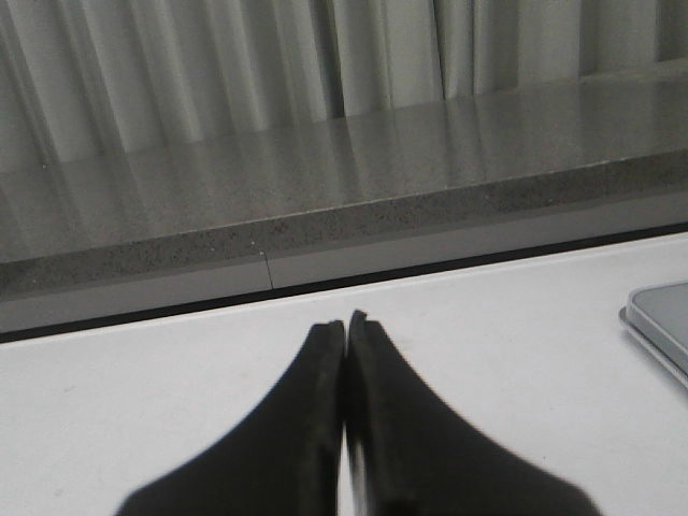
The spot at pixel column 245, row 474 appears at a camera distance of 0.062 m.
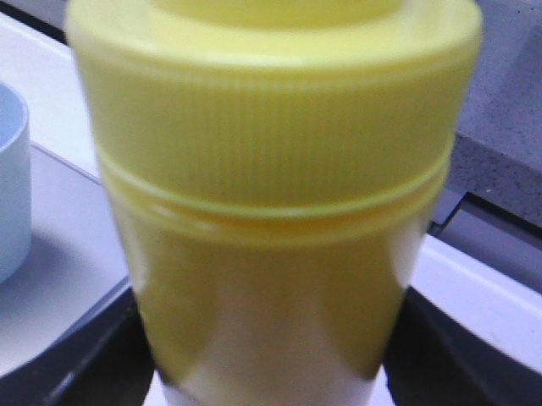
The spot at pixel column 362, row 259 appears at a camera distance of 0.063 m.
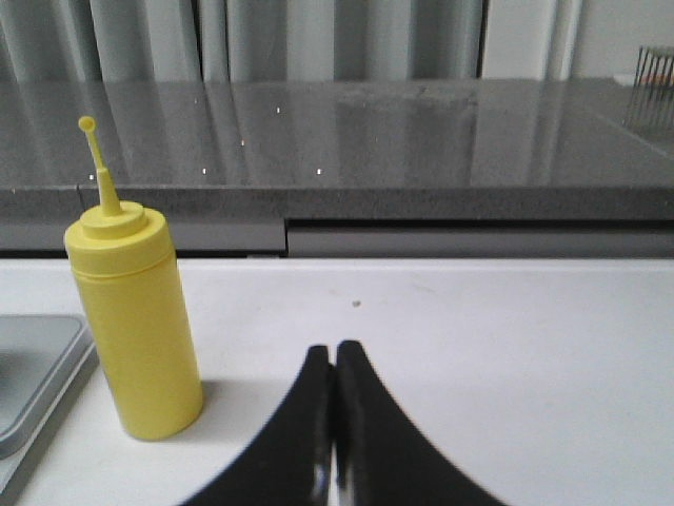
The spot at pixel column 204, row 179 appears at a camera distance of 0.583 m.
